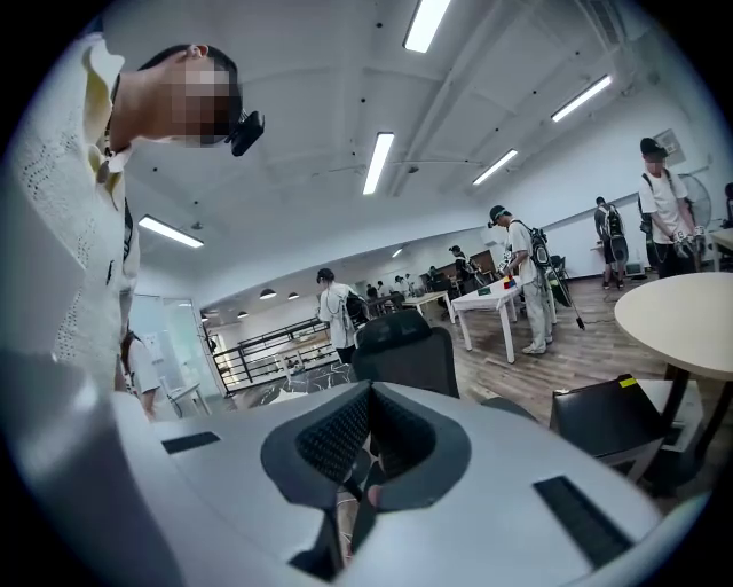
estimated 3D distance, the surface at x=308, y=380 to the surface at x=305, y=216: 4.220 meters.
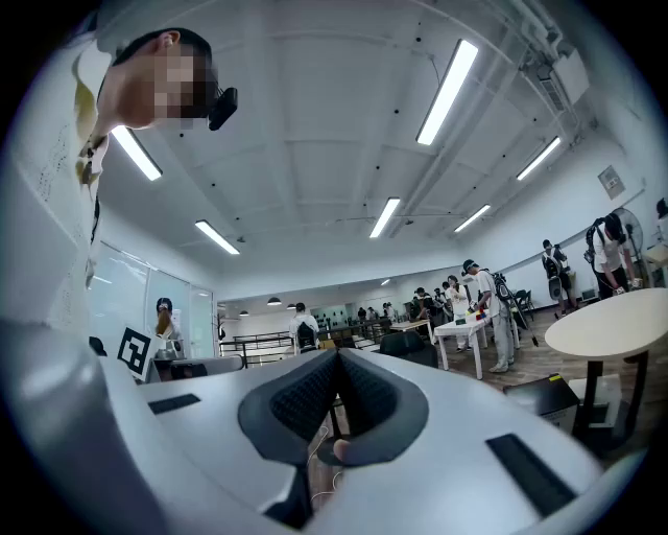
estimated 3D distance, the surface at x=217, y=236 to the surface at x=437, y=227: 7.013 meters.
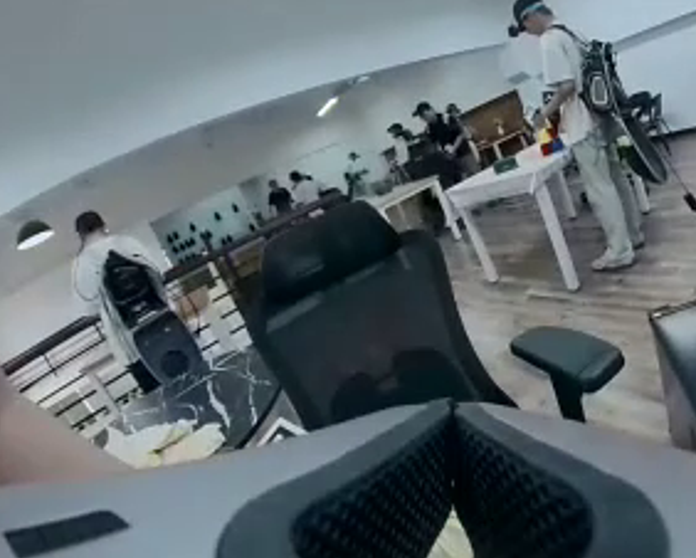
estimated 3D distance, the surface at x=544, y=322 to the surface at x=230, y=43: 4.449 meters.
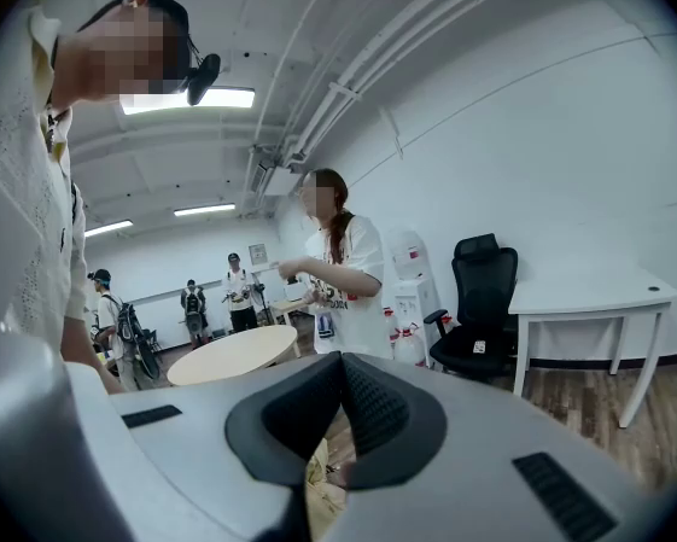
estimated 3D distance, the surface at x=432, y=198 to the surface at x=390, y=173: 0.685 meters.
